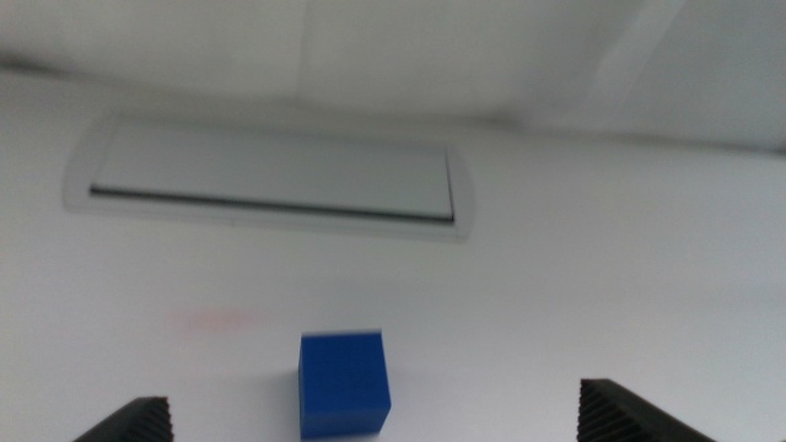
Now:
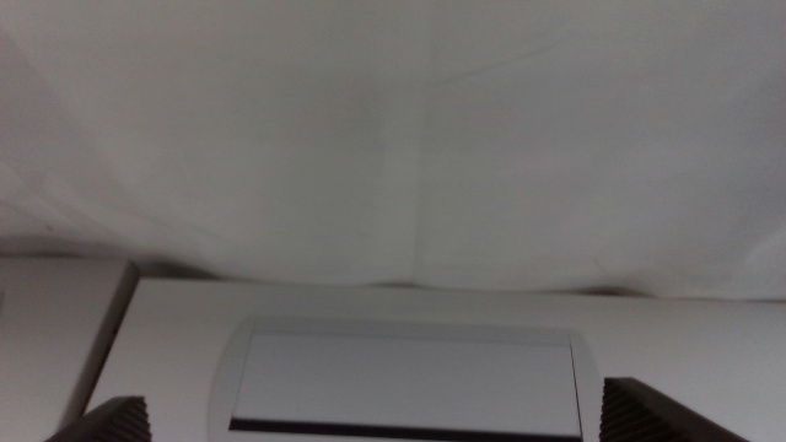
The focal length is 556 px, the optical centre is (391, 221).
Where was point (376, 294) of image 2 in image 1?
[260, 100]
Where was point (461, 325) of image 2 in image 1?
[345, 131]
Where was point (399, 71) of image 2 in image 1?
out of view
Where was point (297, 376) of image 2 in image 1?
[170, 156]
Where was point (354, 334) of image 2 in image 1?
[235, 129]
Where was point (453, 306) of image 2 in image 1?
[338, 117]
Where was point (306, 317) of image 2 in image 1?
[183, 112]
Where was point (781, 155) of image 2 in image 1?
out of view
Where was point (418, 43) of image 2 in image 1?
out of view
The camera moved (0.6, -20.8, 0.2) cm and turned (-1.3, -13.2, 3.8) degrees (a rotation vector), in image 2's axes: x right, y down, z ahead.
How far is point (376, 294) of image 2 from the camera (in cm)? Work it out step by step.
Match in image 1: (260, 100)
Lens distortion: small
Without the rotation = (260, 100) rotated by (1.3, 13.2, -3.8) degrees = (382, 95)
Disparity in y = 95 - 294 = -199 px
Pixels from centre = 95 - 221 = -126 px
Depth = (focal length · move down - pixels from centre · move ahead) / disparity = (556 · (-20.8) - (-126) · 0.2) / (-199) = (-11564.8 - (-25.2)) / (-199) = -11539.6 / (-199) = 58.0 cm
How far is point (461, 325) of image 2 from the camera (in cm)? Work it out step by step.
Match in image 1: (345, 131)
Lens distortion: small
Without the rotation = (345, 131) rotated by (1.3, 13.2, -3.8) degrees = (467, 116)
Disparity in y = 116 - 325 = -209 px
Pixels from centre = 116 - 221 = -105 px
Depth = (focal length · move down - pixels from centre · move ahead) / disparity = (556 · (-20.8) - (-105) · 0.2) / (-209) = (-11564.8 - (-21)) / (-209) = -11543.8 / (-209) = 55.2 cm
